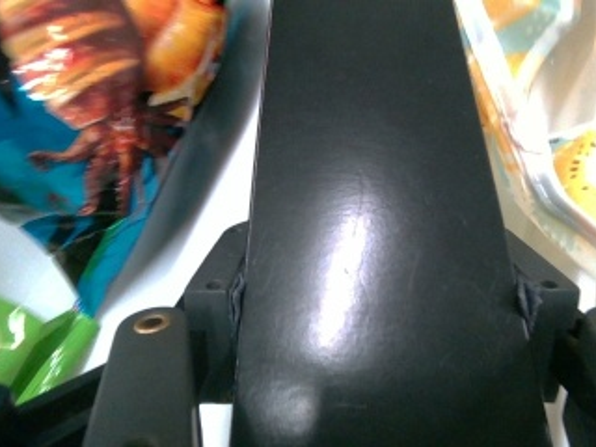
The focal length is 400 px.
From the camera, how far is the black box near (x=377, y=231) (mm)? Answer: 78
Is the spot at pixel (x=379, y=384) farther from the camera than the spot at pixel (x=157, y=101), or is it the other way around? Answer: spot at pixel (x=157, y=101)
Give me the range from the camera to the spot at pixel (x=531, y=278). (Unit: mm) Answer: 71
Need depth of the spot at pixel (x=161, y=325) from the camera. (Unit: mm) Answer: 69
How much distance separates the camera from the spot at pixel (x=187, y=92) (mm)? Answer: 119
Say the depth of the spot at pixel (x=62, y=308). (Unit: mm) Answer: 133
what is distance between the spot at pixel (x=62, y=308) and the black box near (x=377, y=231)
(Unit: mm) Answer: 109
